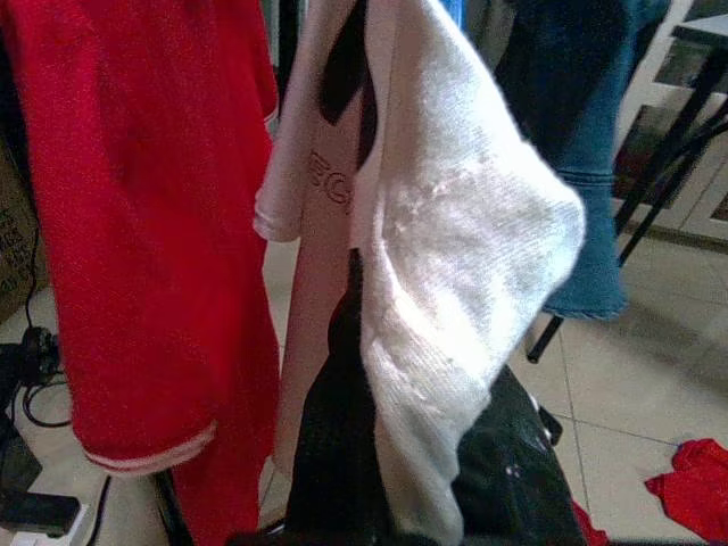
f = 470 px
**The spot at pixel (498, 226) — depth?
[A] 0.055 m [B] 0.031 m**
A

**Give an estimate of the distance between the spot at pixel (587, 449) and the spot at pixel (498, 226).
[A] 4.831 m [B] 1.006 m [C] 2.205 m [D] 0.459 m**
B

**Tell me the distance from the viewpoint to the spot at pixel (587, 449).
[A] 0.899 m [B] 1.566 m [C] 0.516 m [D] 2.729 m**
A

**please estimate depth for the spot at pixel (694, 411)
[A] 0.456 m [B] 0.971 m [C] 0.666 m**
B

